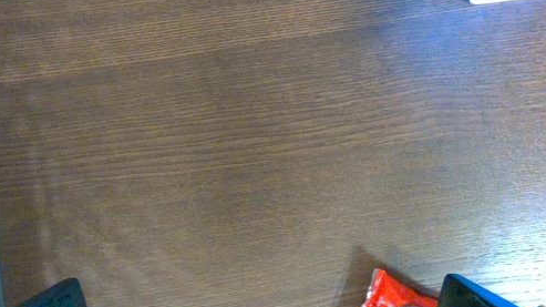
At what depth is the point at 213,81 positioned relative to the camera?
323mm

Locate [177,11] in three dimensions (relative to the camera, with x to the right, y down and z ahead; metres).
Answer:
(-0.085, -0.125, 0.321)

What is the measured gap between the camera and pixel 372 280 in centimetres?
31.2

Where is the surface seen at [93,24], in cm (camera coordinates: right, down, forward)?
(-16.0, -11.5, 32.1)

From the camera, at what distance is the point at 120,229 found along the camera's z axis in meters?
0.325

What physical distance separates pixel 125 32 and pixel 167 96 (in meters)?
0.068

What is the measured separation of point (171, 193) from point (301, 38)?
0.597 ft

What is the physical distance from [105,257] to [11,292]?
9.6cm

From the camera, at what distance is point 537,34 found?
32.7 cm

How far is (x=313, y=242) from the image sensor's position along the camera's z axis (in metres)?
0.328

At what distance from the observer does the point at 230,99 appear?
324 mm

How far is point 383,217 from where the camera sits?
1.079 ft

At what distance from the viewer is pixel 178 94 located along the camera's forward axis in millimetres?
323

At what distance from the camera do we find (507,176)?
330 millimetres

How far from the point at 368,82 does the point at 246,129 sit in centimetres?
11.6

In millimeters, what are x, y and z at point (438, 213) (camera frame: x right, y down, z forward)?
(151, 55, 330)

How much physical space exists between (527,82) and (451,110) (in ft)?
0.239

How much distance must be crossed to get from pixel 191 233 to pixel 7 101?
20.5cm
